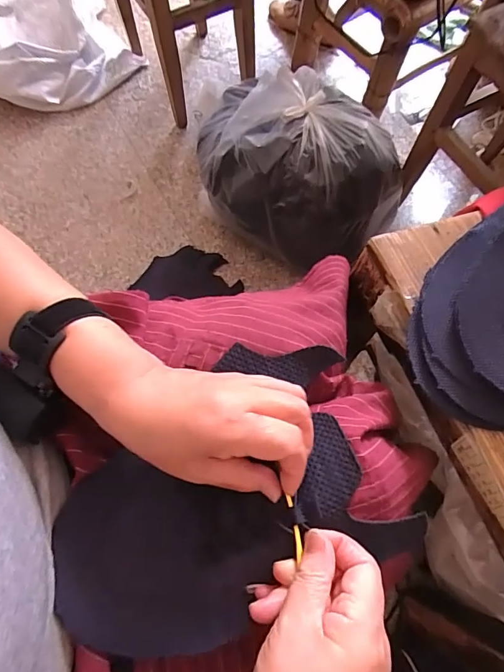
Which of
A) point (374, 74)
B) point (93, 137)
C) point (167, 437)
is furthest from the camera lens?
point (93, 137)

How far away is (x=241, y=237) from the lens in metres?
0.90

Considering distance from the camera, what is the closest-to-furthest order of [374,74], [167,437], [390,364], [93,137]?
1. [167,437]
2. [390,364]
3. [374,74]
4. [93,137]

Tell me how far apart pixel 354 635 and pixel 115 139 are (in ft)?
3.46

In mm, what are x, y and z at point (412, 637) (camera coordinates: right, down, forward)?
(231, 434, 605)

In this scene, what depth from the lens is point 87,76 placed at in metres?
1.02

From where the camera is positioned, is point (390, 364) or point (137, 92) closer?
point (390, 364)

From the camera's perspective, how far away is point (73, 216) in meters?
0.92

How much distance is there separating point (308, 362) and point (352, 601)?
0.541 feet

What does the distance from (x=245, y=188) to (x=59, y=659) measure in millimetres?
663

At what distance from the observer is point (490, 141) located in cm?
98.6

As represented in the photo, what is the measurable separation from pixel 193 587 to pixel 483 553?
1.240 feet

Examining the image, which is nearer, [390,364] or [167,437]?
[167,437]

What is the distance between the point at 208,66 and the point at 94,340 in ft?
3.61

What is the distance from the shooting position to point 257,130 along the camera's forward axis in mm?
701

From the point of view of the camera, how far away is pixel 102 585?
11.29 inches

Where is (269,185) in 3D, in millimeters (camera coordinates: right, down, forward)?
(31, -257, 716)

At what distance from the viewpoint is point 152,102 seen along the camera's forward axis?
1.05 m

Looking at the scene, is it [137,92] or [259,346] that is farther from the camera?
[137,92]

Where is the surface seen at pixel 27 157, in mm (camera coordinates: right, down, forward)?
(-514, -409, 976)

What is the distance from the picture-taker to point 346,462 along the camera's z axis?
0.30 meters

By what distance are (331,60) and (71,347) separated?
3.901ft

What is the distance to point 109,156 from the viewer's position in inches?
38.84
